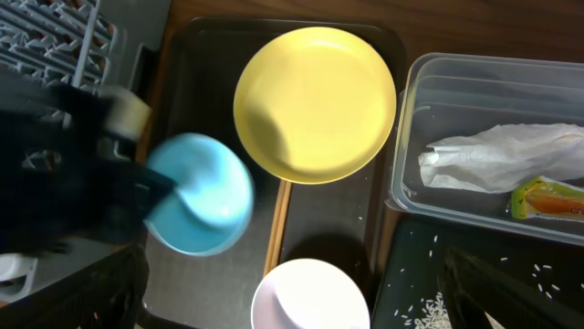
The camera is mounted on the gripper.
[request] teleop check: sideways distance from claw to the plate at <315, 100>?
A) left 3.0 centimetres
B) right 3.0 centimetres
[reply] B
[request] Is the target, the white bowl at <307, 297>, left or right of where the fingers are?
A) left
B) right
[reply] B
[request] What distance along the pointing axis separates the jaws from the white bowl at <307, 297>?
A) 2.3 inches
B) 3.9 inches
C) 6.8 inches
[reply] C
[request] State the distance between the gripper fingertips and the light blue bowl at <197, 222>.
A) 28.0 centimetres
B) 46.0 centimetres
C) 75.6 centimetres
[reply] A
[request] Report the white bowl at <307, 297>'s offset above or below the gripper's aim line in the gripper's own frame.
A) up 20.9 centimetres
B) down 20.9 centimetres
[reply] B
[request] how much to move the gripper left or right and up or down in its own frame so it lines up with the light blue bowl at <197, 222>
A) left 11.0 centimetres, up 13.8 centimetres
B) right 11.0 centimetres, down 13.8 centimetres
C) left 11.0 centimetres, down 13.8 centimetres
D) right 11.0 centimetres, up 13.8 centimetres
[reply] C
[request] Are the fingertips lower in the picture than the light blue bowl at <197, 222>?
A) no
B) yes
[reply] B
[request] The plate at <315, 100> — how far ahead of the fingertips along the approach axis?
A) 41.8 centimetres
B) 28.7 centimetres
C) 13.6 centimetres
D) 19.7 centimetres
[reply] B
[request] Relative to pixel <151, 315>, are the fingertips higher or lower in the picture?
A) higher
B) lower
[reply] A
